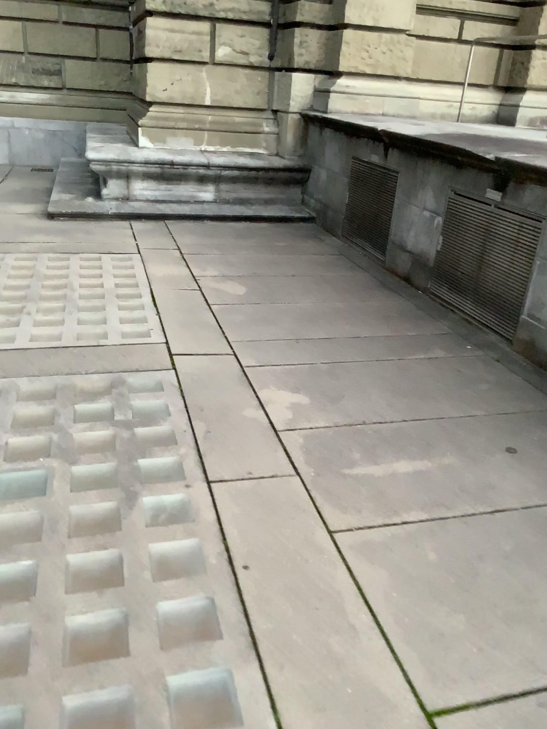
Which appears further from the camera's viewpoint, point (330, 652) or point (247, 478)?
point (247, 478)

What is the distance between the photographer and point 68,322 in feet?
13.1

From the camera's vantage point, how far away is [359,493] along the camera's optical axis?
2504 millimetres

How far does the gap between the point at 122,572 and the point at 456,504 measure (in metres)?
1.34

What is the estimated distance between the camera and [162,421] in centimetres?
291

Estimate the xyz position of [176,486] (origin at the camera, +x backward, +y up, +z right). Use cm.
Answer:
(-244, -53, -39)

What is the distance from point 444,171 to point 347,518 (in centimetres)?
339

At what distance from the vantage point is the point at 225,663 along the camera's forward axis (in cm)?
170

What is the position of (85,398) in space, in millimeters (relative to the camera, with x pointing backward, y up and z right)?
(-3053, -213, -945)

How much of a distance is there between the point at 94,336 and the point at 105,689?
2512 millimetres

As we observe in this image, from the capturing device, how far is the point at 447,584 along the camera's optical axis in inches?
80.7

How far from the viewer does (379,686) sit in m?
1.67

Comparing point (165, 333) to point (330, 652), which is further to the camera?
point (165, 333)

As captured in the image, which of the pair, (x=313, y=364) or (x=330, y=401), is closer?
(x=330, y=401)

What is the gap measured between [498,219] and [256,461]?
8.86ft

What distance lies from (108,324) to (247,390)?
125 centimetres

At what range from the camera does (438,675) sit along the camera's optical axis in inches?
67.6

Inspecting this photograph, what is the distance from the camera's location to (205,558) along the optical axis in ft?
6.85

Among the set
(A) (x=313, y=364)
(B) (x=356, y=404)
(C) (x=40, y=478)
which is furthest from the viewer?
(A) (x=313, y=364)

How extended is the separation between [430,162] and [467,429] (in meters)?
2.74

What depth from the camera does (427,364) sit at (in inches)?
149

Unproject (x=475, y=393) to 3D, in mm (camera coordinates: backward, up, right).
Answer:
(-3463, -209, 1167)

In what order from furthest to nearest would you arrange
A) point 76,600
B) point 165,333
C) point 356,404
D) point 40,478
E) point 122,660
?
point 165,333 → point 356,404 → point 40,478 → point 76,600 → point 122,660
